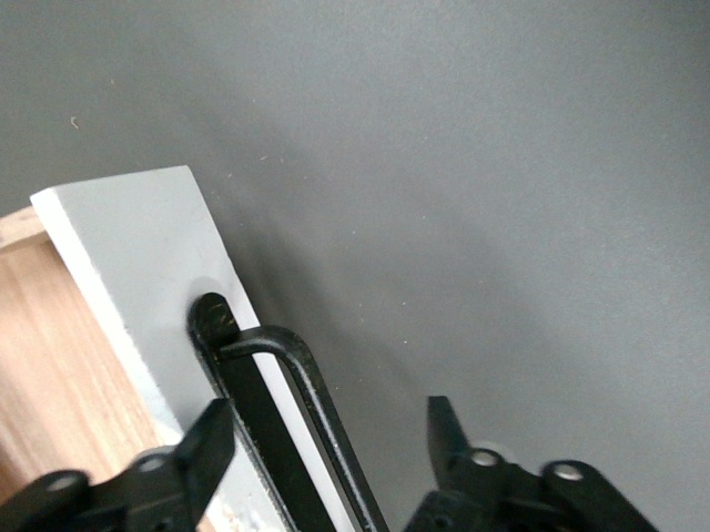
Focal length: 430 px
Let me know the depth of pixel (x=53, y=124). Tell me briefly.
Maybe 32.0 cm.
Pixel (x=181, y=30) — depth? Tell me briefly.
It's about 28.5 cm away.
Would you say pixel (x=104, y=287) sits under 18 cm away from the camera? Write 1 for yes and 0 for no.
1
Find the distance between pixel (x=133, y=249) and the camera. Tell me briefly.
Pixel (x=133, y=249) sits about 15.0 cm away.
